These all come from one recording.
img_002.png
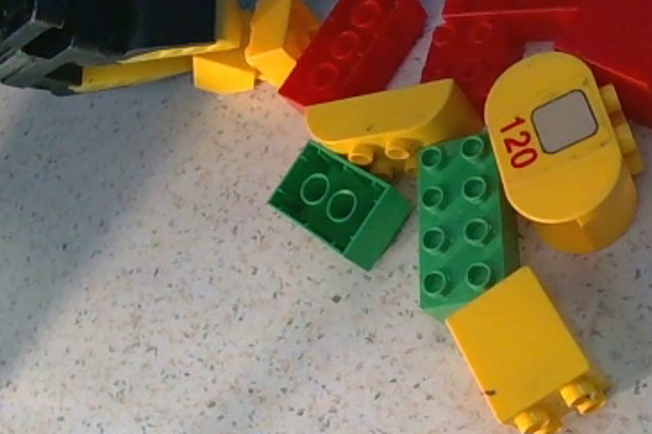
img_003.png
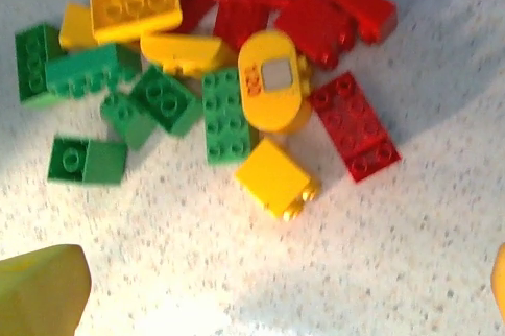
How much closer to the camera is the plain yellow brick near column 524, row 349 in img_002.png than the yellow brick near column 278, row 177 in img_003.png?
35 mm
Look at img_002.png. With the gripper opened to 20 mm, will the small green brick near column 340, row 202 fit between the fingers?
No
